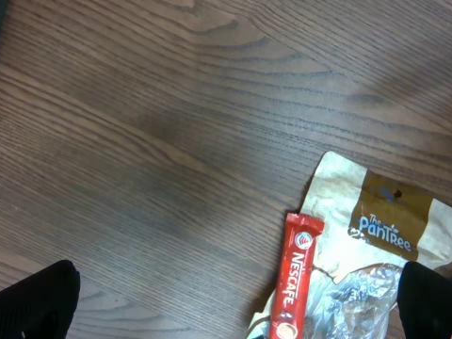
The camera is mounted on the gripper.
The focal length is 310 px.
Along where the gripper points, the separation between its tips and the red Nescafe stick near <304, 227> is 15 centimetres.
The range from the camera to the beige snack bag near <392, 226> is 28 centimetres.
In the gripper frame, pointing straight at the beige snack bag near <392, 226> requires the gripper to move down.
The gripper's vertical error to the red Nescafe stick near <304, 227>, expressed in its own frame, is 10 centimetres down.
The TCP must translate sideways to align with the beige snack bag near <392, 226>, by 14 centimetres right.
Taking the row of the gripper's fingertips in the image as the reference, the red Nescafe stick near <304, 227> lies above it.
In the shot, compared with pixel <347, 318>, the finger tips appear higher.
